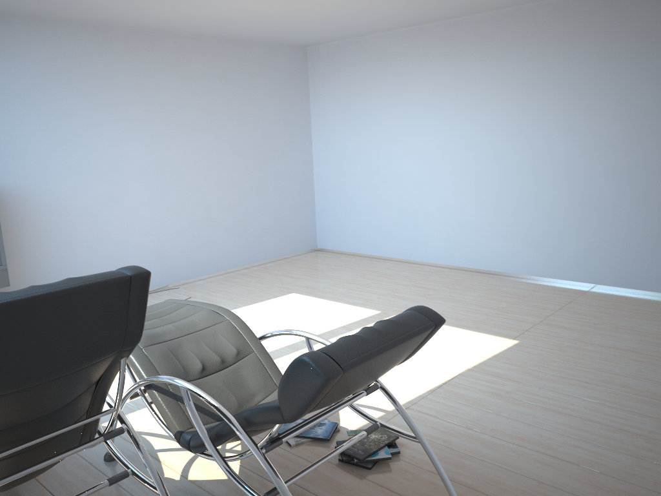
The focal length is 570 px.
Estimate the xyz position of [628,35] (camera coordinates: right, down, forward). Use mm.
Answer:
(2802, -2001, 5384)

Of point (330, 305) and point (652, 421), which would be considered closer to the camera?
point (652, 421)

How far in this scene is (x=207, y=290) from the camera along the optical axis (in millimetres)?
6590

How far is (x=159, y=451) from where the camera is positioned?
3.19 meters

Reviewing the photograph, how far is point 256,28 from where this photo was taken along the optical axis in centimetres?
661

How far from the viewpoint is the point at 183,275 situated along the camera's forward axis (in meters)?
6.93

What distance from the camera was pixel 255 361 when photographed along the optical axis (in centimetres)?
314

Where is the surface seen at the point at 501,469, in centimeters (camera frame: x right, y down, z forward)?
(86, 111, 287)

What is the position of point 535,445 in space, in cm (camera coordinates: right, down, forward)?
(110, 106, 308)

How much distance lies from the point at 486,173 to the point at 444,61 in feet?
4.63

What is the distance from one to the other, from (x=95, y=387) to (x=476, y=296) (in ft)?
14.3

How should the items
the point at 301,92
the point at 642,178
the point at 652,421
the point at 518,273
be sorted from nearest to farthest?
the point at 652,421 → the point at 642,178 → the point at 518,273 → the point at 301,92

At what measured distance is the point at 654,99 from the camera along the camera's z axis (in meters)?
5.33

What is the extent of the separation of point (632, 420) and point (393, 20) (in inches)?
194

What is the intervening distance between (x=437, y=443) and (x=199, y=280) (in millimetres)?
4591

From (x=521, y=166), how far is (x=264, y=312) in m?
3.21

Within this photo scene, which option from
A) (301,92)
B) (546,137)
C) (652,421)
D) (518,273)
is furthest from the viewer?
(301,92)

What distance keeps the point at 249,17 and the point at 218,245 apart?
276 centimetres

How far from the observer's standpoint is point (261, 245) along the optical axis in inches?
308

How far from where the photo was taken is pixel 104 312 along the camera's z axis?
1.97m

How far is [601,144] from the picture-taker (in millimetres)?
5708

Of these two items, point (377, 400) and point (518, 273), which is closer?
point (377, 400)

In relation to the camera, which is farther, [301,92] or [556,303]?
[301,92]
